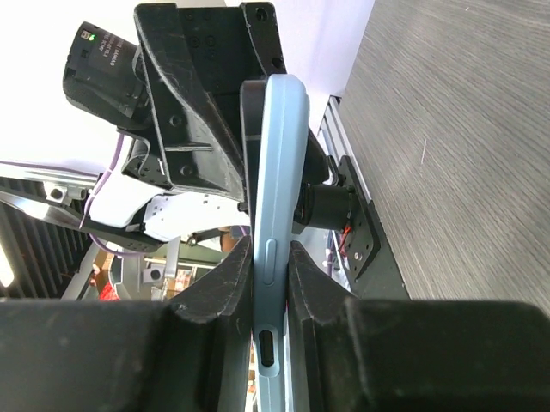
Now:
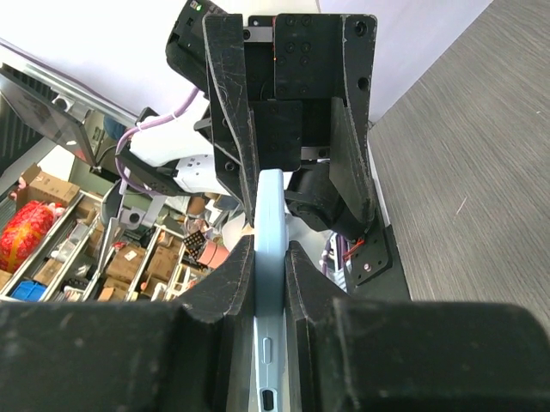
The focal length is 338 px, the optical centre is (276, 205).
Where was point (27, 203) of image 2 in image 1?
[105, 285]
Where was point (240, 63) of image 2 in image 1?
moved
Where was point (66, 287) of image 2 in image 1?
hidden
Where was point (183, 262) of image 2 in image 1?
hidden
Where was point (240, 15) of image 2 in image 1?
moved
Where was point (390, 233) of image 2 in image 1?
[372, 210]
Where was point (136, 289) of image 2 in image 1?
hidden
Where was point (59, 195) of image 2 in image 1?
hidden
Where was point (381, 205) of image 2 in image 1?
[361, 182]
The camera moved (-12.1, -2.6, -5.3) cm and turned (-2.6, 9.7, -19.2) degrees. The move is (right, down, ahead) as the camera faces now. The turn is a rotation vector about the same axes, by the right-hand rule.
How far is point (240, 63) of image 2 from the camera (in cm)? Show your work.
In image 1: it moved, so can't triangulate
Depth by eye ≈ 18.9 cm
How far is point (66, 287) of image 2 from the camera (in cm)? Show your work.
In image 1: hidden, so can't triangulate
Depth by eye ≈ 343.7 cm
